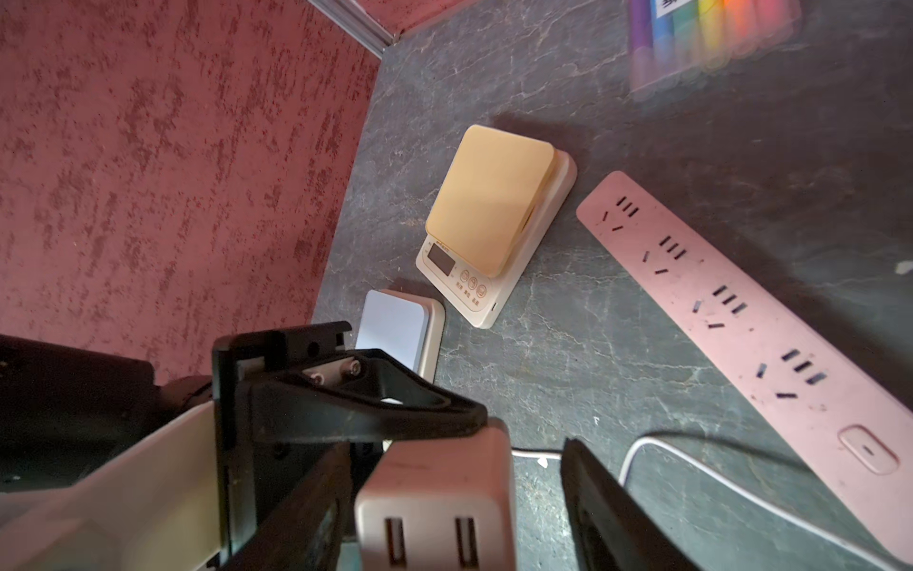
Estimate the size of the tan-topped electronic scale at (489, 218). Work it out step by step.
True size ≈ 17.4 cm
Edge pixels: (443, 294), (531, 138)
Apparent size = √((531 - 443)² + (294 - 138)²) = 179 px
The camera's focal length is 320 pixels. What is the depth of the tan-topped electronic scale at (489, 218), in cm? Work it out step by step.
Depth = focal length · true size / apparent size = 320 · 17.4 / 179 = 31.1 cm
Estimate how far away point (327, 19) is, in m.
0.584
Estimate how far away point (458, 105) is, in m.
0.435
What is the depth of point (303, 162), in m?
0.608
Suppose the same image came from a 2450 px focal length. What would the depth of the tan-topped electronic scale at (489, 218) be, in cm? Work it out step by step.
Depth = focal length · true size / apparent size = 2450 · 17.4 / 179 = 238.2 cm
